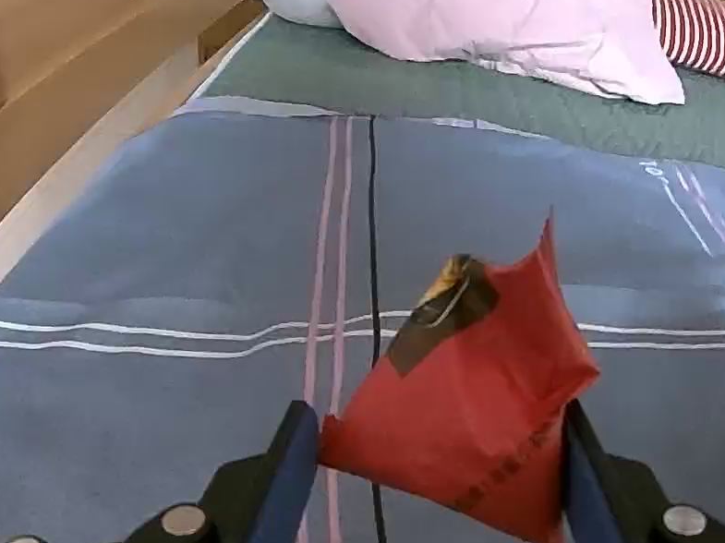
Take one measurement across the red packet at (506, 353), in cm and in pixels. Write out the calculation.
Real size ≈ 5.5 cm
Edge pixels: (439, 502), (554, 250)
Size in pixels = sqrt((554 - 439)^2 + (502 - 250)^2) = 277 px
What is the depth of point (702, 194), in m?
0.530
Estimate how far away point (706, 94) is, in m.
0.808
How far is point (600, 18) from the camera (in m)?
0.690
